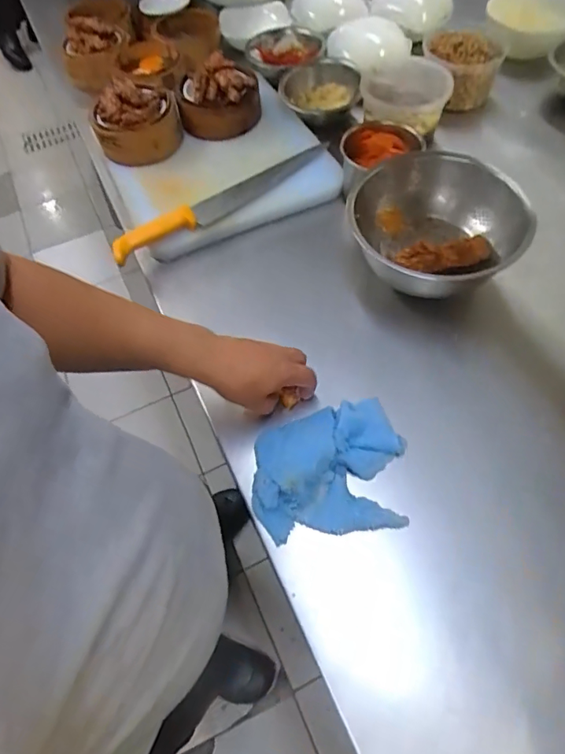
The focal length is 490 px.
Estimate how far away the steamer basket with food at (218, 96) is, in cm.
89.7
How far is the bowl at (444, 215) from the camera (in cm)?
69.0
